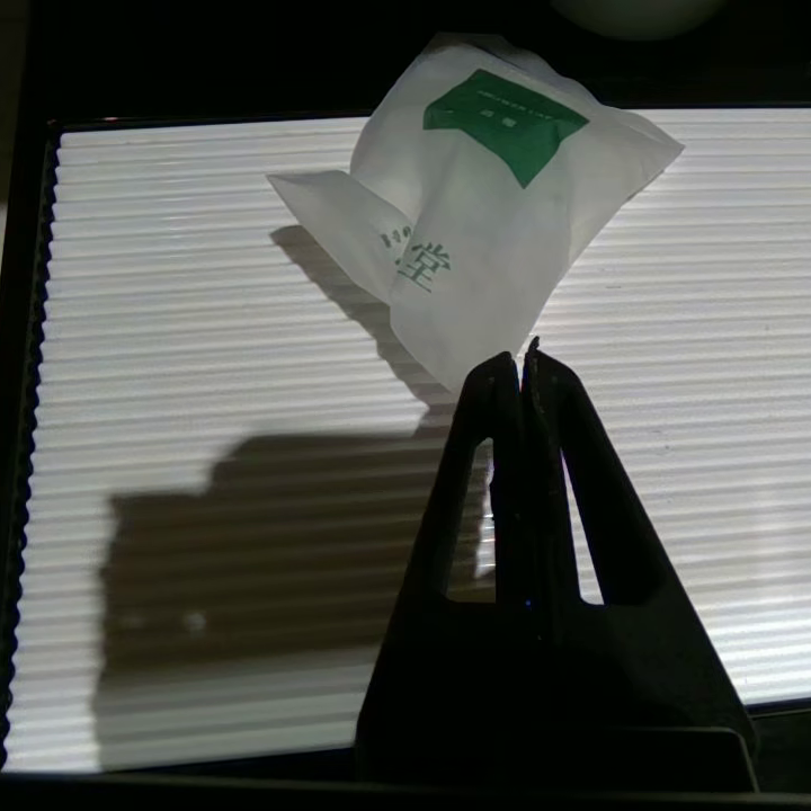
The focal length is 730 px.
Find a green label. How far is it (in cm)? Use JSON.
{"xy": [510, 116], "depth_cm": 15.4}
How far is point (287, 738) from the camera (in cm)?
14.1
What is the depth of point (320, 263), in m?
0.172
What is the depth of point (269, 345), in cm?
16.5
